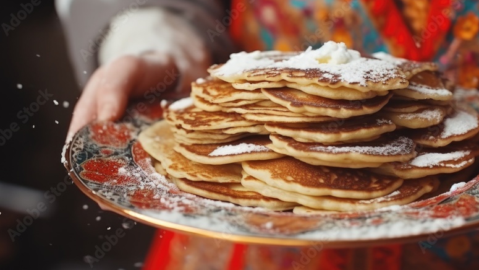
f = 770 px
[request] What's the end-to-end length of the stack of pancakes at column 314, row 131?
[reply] 20.2 centimetres.
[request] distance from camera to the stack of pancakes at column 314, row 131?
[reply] 44.1 centimetres.
